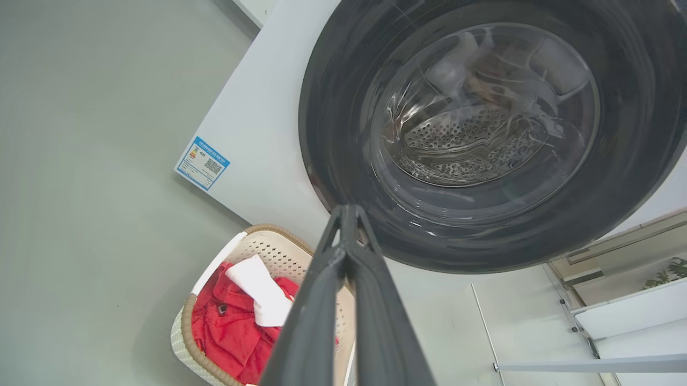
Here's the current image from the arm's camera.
1. Can you tell if the spot at pixel (x=633, y=142) is more than 57 centimetres away from the camera?
No.
2. Can you tell if the spot at pixel (x=329, y=177) is more than 100 centimetres away from the camera?
No.
3. Can you tell if the spot at pixel (x=236, y=27) is more than 200 centimetres away from the camera?
No.
